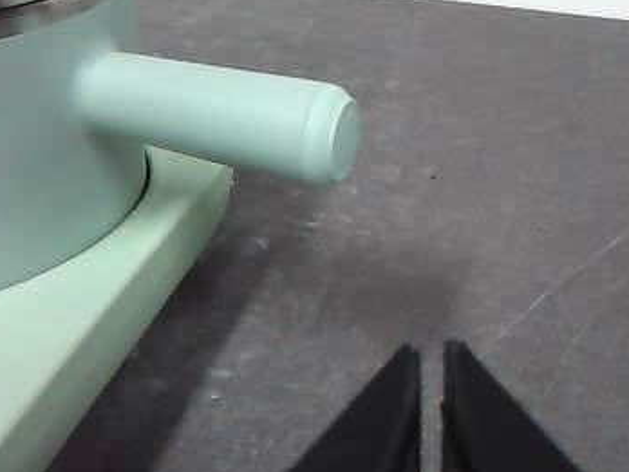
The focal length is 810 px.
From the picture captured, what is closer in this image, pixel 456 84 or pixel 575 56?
pixel 456 84

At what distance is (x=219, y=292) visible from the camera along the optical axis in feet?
1.179

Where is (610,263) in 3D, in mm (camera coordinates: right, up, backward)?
(139, -13, -373)

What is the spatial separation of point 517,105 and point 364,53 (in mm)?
130

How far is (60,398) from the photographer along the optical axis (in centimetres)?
24.6

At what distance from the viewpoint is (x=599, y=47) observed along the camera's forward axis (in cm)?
60.8

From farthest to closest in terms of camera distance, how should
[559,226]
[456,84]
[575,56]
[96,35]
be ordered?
[575,56] → [456,84] → [559,226] → [96,35]

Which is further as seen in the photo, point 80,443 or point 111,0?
point 80,443

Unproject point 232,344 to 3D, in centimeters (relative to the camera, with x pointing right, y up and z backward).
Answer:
(-3.2, -4.2, -33.2)

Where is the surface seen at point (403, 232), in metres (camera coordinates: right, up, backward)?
(0.043, 0.002, -0.396)

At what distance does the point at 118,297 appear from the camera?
0.271 meters

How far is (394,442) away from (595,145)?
1.376 feet

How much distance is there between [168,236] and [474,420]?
21.8cm

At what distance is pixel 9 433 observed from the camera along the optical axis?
0.739ft

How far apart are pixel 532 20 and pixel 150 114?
0.488m

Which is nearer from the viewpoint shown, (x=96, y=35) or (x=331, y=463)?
(x=331, y=463)

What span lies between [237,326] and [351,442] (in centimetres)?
25.0

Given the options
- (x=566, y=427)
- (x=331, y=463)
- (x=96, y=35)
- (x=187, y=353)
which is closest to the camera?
(x=331, y=463)

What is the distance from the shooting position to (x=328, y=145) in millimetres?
234

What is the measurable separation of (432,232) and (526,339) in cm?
8.4

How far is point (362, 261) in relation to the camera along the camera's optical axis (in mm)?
376

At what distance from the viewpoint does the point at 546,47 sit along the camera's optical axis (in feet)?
2.001

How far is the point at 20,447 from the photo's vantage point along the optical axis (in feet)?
0.754
